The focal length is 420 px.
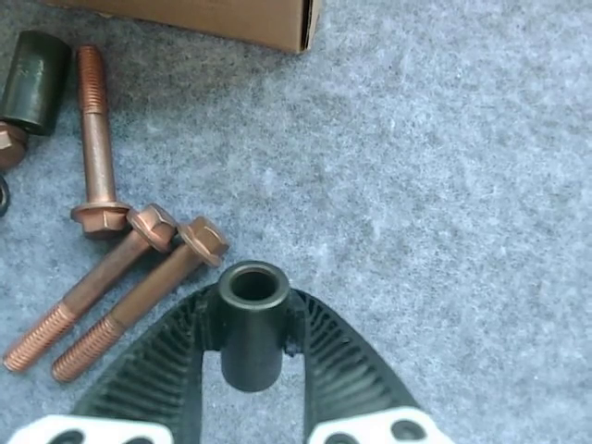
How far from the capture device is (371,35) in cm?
16.8

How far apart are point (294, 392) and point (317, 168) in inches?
3.20

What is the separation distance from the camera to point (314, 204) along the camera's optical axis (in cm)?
15.7

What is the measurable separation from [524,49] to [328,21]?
0.078 m

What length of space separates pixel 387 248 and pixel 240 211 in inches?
2.22

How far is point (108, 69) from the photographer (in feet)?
0.550

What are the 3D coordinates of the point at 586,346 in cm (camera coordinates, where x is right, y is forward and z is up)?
(10.6, 14.9, -4.7)

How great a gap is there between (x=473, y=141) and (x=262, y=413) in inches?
4.98

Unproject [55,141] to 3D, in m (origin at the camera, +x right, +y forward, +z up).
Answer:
(-0.090, 0.164, 0.028)

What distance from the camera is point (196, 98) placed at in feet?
0.541

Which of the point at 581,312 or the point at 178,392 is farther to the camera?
the point at 581,312

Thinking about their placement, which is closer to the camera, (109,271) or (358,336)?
(358,336)

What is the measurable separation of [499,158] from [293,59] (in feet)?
0.289

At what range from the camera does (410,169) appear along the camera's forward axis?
15.9 cm

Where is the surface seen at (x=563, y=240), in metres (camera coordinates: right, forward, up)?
(0.101, 0.155, -0.009)

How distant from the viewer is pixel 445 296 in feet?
0.500

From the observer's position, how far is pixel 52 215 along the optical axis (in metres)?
0.159

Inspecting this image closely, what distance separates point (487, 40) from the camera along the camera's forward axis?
16.7 centimetres

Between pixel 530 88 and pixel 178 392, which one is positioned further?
pixel 530 88

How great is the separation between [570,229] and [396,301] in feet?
0.229

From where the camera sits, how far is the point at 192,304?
4.47 inches
